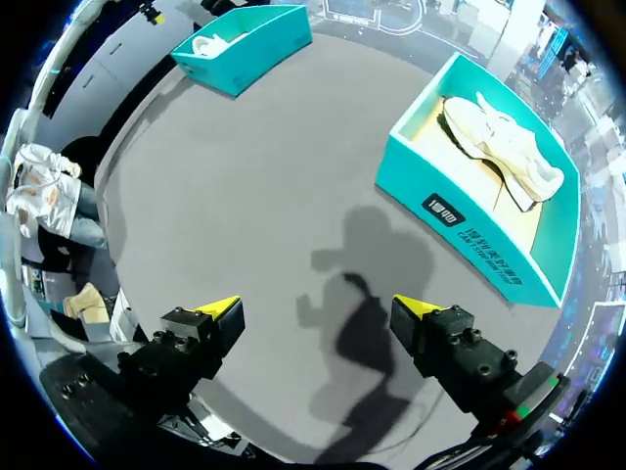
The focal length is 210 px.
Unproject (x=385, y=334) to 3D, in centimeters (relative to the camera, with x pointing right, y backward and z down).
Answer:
(10.8, -28.2, 17.1)

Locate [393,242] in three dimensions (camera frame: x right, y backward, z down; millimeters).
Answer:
(119, -309, 26)

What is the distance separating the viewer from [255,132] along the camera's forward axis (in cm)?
38.8

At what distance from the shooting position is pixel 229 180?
14.72 inches

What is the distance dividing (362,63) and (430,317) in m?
0.555

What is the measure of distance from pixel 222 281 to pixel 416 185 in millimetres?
346

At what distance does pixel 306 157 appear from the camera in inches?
14.12

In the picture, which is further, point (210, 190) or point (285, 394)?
point (210, 190)

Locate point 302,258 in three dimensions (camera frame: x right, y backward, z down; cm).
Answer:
(-2.3, -32.5, 5.1)

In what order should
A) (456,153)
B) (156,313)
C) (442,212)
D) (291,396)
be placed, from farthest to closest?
1. (156,313)
2. (456,153)
3. (291,396)
4. (442,212)

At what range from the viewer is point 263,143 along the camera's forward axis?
1.244 ft

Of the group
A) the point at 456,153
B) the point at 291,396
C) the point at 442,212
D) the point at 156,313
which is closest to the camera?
the point at 442,212

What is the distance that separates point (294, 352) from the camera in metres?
0.296

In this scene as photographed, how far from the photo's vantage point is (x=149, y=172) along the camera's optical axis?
1.405 feet

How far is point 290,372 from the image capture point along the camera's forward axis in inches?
11.37

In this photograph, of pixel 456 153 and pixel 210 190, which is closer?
pixel 456 153

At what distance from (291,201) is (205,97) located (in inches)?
17.47

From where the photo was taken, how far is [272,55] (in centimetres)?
39.6

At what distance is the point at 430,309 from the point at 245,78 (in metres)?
0.568

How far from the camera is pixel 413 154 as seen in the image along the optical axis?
7.56 inches

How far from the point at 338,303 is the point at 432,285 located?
0.154 metres

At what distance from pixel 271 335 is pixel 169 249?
11.21 inches
